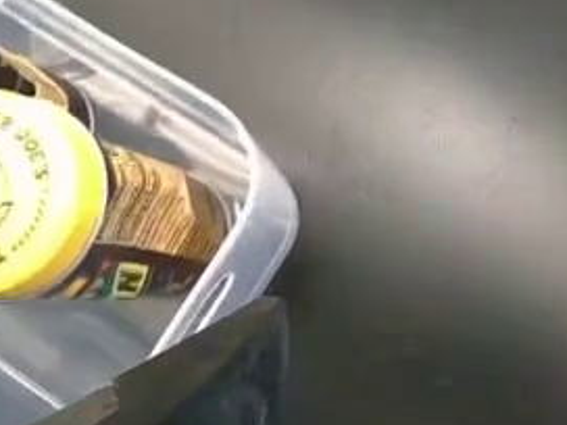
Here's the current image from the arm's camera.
[request] Distance to the spot at pixel x=459, y=328 exceeds distance to the spot at pixel x=171, y=388 by how much? Give it in inches. No need to be exact.
[reply] Estimated 7 inches.
[request] Using depth, how far is the spot at pixel x=142, y=265 from the spot at pixel x=551, y=321? Give it in inches. No need to be exact.
[reply] Estimated: 6 inches.
[request] Between the spot at pixel x=395, y=17 and the spot at pixel x=142, y=265, which is at greater depth?
[reply] It's the spot at pixel x=395, y=17.
[request] How far off is the spot at pixel x=436, y=34 from whoever took this picture? Give it in inches. No need to be exact.
[reply] It's about 10 inches away.
